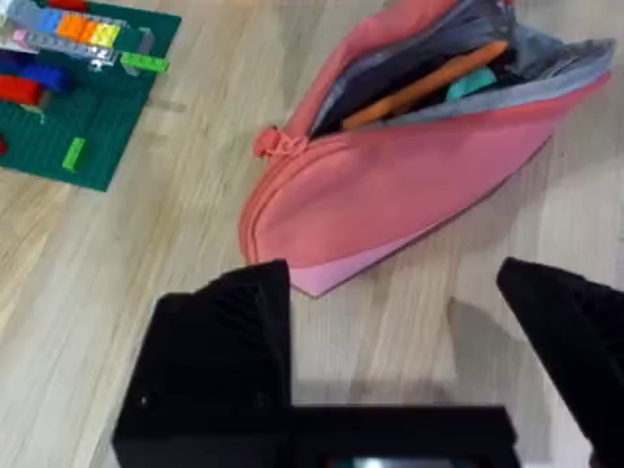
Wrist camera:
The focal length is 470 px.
[INFO] the green brick plate at pixel <42, 141> farther than the spot at pixel <352, 341> by: 5.6 centimetres
[INFO] depth of the orange pen at pixel <428, 81>: 29.6 centimetres
[INFO] the spot at pixel <302, 216> depth value: 24.7 centimetres
[INFO] Distance (the green brick plate at pixel <42, 141>, the orange pen at pixel <428, 81>): 27.9 centimetres
[INFO] the spot at pixel <415, 208> depth value: 26.7 centimetres
[INFO] Euclidean the spot at pixel <352, 341>–the spot at pixel <486, 255>: 10.1 centimetres
[INFO] estimated 3D distance, the spot at pixel <189, 286> to the spot at pixel <302, 216>: 10.6 centimetres
